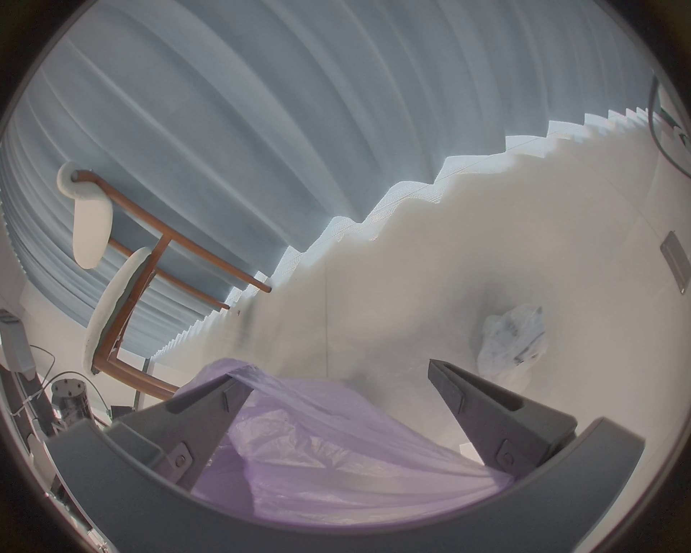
<question>I'd like the distance from the camera to the point at (218, 286). No need to be exact.</question>
<answer>0.76 meters</answer>
<question>Compute the depth of the point at (284, 364) in camera coordinates. No need to be exact.</question>
<answer>0.47 meters</answer>
<question>The point at (374, 206) — depth? No need to be exact.</question>
<answer>0.53 meters</answer>
<question>Give me the depth of the point at (219, 353). No need to be exact.</question>
<answer>0.68 meters</answer>
